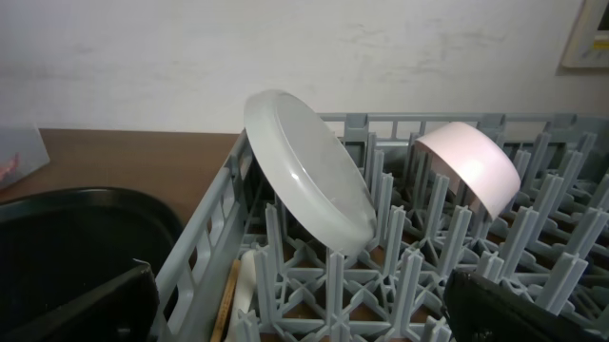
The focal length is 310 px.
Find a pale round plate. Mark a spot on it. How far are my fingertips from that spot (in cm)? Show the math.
Where the fingertips would meet: pixel (300, 283), depth: about 9.5 cm
Pale round plate: pixel (307, 165), depth: about 25.0 cm
Forward = object depth - fingertip depth = 25.0 - 9.5 = 15.5 cm
Right of the fingertips: about 0.5 cm
Down from the fingertips: about -3.9 cm
Distance = sqrt(forward^2 + right^2 + down^2) = sqrt(15.5^2 + 0.5^2 + (-3.9)^2) = 16.0 cm
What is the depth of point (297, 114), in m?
0.306
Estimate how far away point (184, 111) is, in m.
0.648
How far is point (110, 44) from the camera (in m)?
0.599
